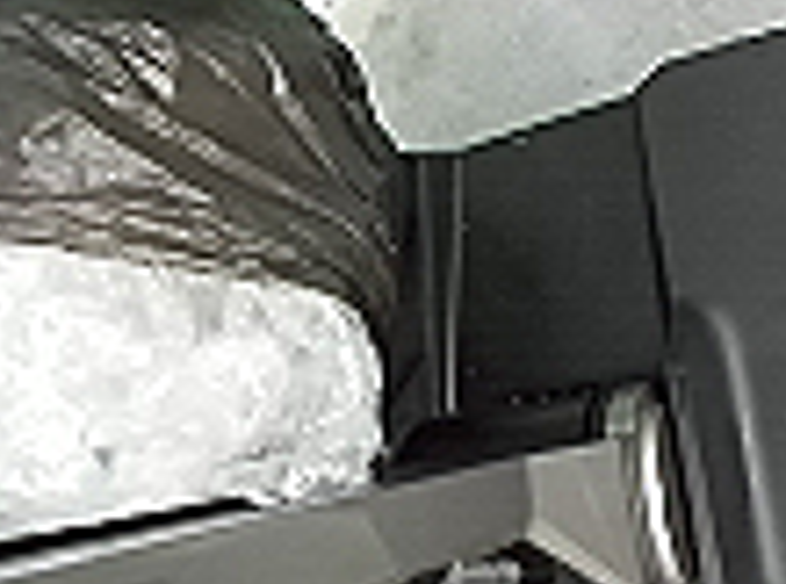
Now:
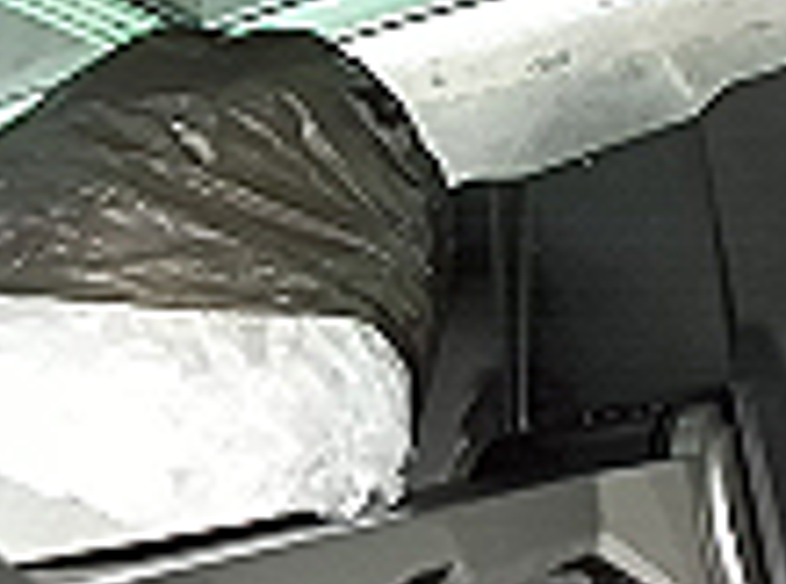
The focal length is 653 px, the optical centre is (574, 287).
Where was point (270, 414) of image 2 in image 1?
[223, 388]
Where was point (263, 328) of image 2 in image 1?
[222, 292]
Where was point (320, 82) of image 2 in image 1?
[292, 39]
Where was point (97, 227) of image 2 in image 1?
[32, 158]
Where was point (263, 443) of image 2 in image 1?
[212, 419]
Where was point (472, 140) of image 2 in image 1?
[396, 107]
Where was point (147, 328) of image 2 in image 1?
[90, 280]
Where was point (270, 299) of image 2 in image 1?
[233, 262]
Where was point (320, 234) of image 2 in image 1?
[291, 200]
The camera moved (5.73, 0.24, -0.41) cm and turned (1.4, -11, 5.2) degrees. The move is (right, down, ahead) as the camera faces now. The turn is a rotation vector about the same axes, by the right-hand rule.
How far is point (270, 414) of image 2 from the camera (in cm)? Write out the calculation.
Match in image 1: (223, 388)
Lens distortion: small
With the camera's turn undone = (223, 388) rotated by (-1.4, 11, -5.2) degrees = (380, 420)
Parallax in x = 380 - 270 = 110 px
Pixels from centre = 380 - 574 = -194 px
Depth = (focal length * move right - pixels from centre * move ahead) / parallax = (653 * 5.73 - (-194) * (-0.41)) / 110 = (3741.69 - 79.54) / 110 = 3662.15 / 110 = 33.3 cm
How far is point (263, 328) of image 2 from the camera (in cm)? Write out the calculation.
Match in image 1: (222, 292)
Lens distortion: small
With the camera's turn undone = (222, 292) rotated by (-1.4, 11, -5.2) degrees = (372, 331)
Parallax in x = 372 - 263 = 109 px
Pixels from centre = 372 - 574 = -202 px
Depth = (focal length * move right - pixels from centre * move ahead) / parallax = (653 * 5.73 - (-202) * (-0.41)) / 109 = (3741.69 - 82.82) / 109 = 3658.87 / 109 = 33.6 cm
